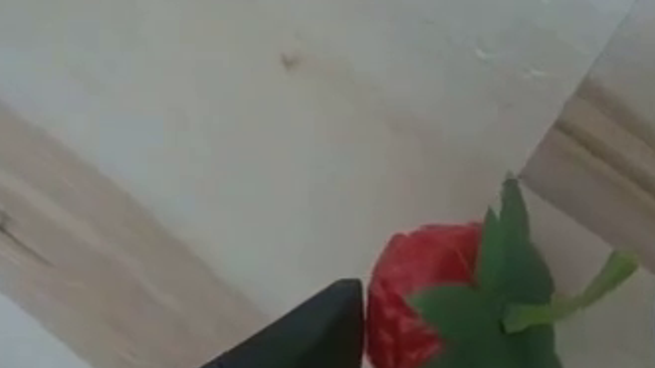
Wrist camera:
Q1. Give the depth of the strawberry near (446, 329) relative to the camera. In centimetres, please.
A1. Around 9.8 cm.

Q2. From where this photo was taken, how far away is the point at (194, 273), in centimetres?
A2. Around 14.8 cm.

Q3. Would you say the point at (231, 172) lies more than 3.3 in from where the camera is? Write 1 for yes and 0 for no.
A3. 1

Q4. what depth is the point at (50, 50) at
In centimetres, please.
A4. Around 15.9 cm.

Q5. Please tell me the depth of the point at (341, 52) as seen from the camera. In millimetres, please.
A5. Around 131 mm.

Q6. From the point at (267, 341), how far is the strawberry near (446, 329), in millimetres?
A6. Around 30 mm.

